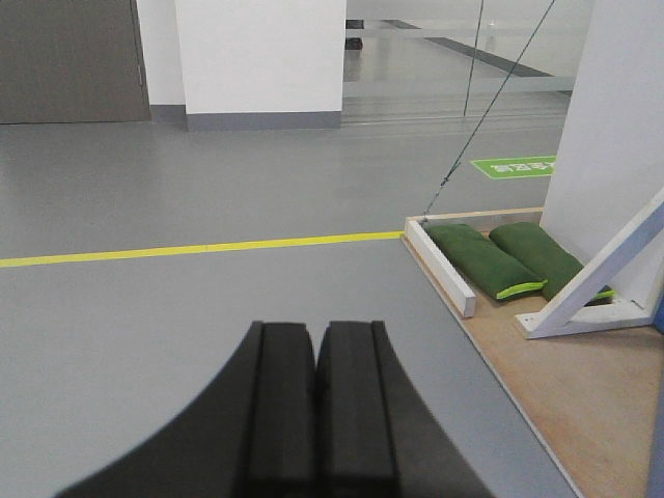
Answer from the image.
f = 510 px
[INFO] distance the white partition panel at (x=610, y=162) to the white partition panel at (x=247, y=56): 203.1 centimeters
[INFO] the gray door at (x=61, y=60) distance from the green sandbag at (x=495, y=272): 271.1 centimeters
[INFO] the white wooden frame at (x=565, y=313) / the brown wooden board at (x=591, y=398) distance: 24.8 centimeters
